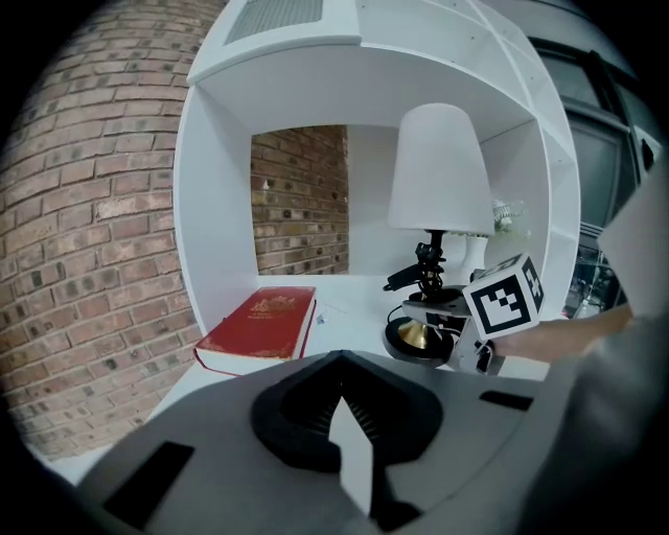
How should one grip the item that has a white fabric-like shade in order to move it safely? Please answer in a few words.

By its sturdy stem or base.

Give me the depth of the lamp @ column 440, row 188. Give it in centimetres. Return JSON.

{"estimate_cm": 15}

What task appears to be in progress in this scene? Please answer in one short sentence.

Someone appears to be using hand-held grippers to handle items on a white desk.

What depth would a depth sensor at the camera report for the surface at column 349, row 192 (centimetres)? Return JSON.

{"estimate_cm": 88}

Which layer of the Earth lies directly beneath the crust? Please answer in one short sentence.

The mantle lies directly beneath the Earth's crust.

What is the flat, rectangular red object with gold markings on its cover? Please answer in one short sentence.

It is a hardcover book.

